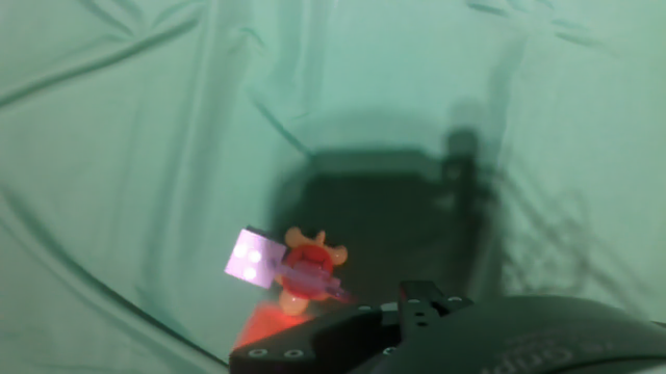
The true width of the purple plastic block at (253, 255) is 0.039 m.
